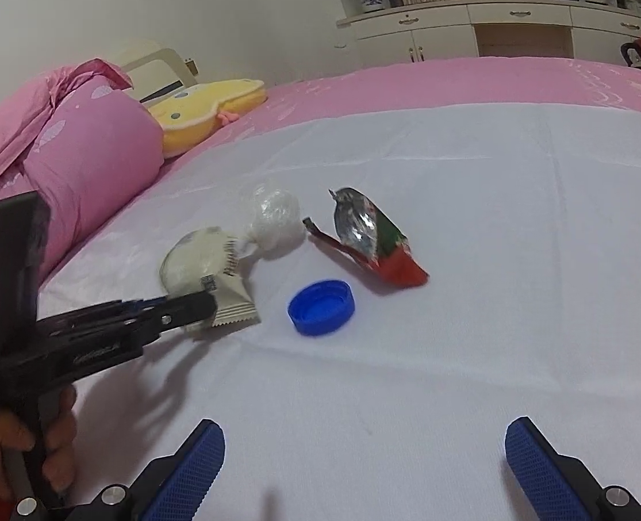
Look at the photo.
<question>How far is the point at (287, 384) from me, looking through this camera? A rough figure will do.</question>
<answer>0.19 meters.</answer>
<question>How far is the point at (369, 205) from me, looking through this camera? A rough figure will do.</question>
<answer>0.24 meters.</answer>
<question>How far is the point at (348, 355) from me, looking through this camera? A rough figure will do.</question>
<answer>0.19 meters.</answer>
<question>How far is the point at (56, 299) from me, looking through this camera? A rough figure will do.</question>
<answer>0.48 meters.</answer>
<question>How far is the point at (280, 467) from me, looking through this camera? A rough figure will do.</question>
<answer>0.15 meters.</answer>
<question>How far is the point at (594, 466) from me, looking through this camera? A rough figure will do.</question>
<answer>0.09 meters.</answer>
